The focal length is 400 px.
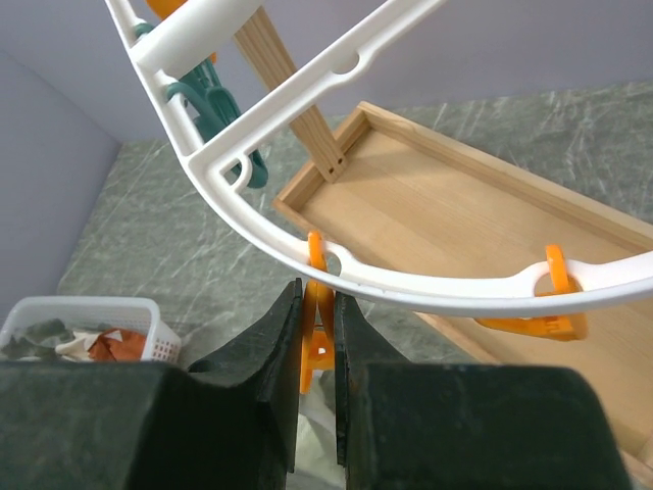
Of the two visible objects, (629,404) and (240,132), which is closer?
(240,132)

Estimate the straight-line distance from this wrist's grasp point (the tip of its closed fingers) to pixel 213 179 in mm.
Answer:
58

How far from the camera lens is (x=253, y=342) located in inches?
3.51

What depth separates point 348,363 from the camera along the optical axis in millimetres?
77

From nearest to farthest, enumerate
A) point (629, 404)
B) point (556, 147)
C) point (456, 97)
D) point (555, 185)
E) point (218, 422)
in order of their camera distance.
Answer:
1. point (218, 422)
2. point (629, 404)
3. point (555, 185)
4. point (556, 147)
5. point (456, 97)

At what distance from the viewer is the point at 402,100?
698 millimetres

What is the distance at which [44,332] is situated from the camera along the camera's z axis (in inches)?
27.82

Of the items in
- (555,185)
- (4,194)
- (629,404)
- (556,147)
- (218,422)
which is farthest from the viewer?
(4,194)

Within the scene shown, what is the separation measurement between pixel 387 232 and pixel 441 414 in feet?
1.904

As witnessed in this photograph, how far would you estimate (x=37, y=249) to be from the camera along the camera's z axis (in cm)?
82.7

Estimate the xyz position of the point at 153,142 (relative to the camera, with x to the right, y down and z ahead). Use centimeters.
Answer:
(-42.6, -23.7, 93.9)

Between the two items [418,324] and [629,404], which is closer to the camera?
[629,404]

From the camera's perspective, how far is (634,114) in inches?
21.65

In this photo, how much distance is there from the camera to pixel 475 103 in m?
0.655

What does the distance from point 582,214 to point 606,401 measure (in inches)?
8.37

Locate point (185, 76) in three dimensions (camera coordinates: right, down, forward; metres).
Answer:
(-0.071, -0.080, 0.190)

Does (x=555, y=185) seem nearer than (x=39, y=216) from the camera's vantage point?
Yes

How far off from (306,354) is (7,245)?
2.952 ft

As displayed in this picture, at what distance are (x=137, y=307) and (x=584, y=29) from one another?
0.731 m

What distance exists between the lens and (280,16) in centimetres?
60.4

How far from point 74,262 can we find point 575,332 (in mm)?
978

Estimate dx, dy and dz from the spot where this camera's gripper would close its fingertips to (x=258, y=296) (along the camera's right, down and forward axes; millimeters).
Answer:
(-117, 68, 498)

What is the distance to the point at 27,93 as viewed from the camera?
81.1 cm

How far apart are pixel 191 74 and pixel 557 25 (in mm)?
534

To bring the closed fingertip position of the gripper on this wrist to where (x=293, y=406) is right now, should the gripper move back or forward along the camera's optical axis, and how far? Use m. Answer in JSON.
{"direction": "back", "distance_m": 0.045}

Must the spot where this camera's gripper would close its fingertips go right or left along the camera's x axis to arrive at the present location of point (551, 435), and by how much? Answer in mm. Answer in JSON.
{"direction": "right", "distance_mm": 22}

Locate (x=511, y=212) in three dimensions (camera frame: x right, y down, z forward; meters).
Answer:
(0.243, -0.041, 0.548)
